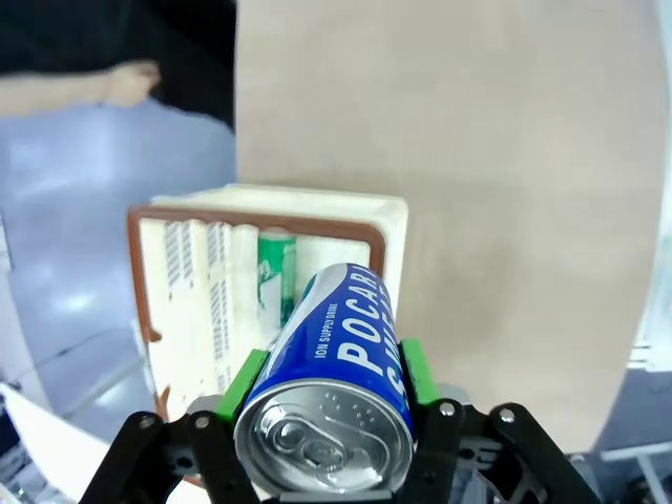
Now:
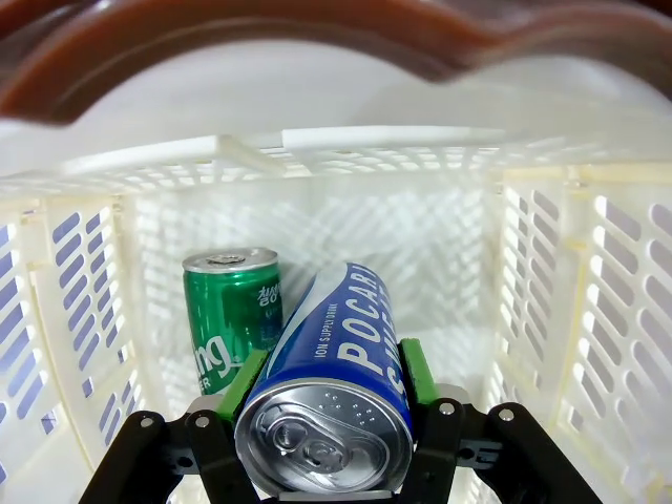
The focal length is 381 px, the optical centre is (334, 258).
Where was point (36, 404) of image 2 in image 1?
[190, 275]
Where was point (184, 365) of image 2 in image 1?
[252, 276]
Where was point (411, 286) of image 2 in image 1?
[355, 255]
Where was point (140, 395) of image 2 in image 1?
[228, 287]
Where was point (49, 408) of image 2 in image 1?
[194, 279]
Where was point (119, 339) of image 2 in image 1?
[224, 259]
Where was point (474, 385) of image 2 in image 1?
hidden
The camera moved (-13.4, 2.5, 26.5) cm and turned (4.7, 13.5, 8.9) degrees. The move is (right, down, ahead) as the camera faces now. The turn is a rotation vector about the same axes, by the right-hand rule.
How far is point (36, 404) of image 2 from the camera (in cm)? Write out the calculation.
Same point in image 1: (190, 275)
Lens distortion: too large to triangulate
Depth: about 12.3 cm
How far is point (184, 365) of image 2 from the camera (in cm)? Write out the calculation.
Same point in image 1: (252, 276)
Lens distortion: too large to triangulate
Depth: about 23.7 cm
